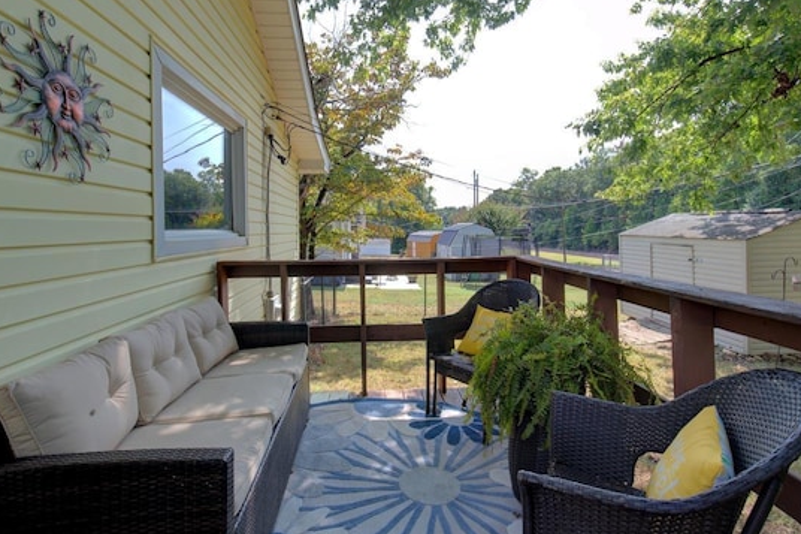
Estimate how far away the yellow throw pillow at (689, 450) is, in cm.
124.1
